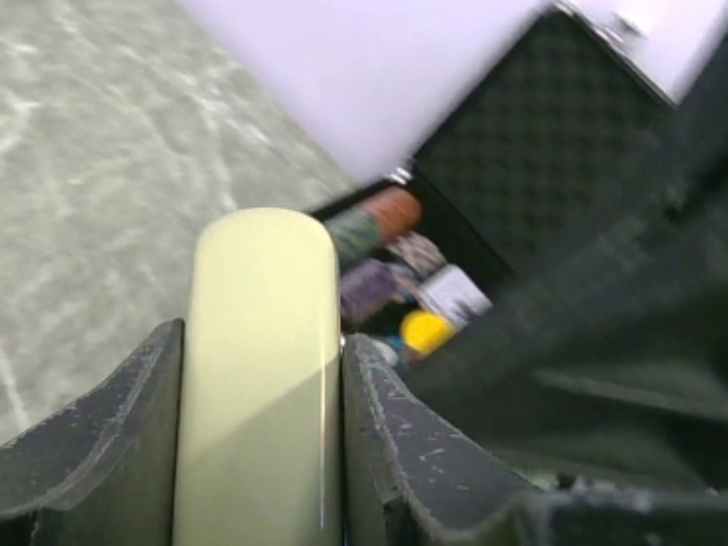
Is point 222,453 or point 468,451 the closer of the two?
point 468,451

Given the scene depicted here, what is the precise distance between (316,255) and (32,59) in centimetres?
54.9

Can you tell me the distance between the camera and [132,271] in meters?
0.53

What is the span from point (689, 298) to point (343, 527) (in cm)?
7.7

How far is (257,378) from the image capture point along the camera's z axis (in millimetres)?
128

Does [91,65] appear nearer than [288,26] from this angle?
Yes

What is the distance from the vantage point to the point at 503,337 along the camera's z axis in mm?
157

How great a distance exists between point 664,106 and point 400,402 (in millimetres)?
575

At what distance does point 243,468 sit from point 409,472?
46mm

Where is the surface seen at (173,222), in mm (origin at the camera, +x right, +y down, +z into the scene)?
(-146, -39, 577)

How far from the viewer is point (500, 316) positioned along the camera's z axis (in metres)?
0.16

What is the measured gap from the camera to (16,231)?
490mm

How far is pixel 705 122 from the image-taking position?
0.16 metres

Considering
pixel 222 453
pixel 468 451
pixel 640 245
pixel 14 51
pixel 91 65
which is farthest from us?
pixel 91 65

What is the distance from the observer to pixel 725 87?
0.15m

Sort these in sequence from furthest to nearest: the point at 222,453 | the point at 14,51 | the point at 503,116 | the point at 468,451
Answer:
the point at 503,116, the point at 14,51, the point at 222,453, the point at 468,451

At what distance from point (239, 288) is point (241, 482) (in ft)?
0.11

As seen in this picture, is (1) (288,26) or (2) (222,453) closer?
(2) (222,453)

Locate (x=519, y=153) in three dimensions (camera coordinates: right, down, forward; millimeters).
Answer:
(135, -104, 680)

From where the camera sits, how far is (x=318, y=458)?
0.12m

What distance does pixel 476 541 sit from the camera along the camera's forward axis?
4.4 cm

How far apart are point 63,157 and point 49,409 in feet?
0.69

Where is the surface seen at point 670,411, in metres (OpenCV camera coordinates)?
(0.067, 0.030, 0.174)
